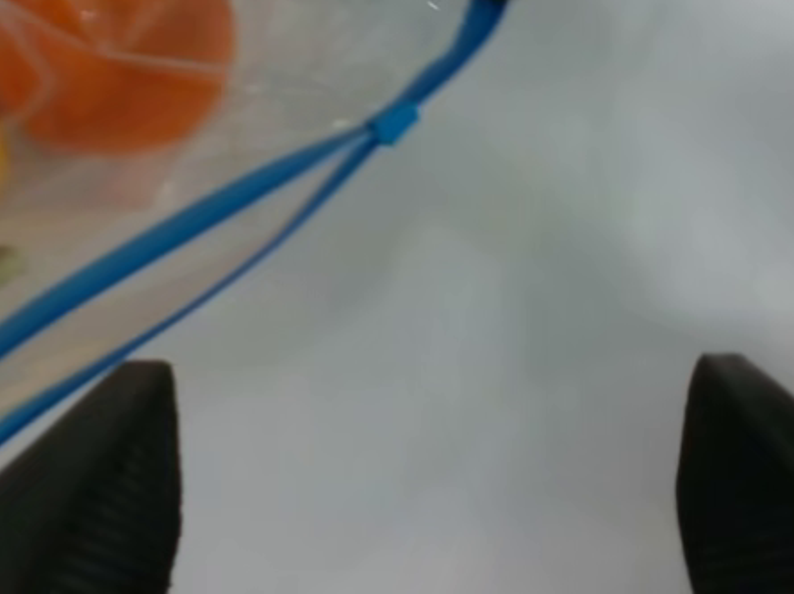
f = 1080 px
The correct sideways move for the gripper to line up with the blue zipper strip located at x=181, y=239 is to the left.
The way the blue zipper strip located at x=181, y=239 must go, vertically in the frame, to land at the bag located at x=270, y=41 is up.
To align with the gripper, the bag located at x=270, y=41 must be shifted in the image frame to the right.
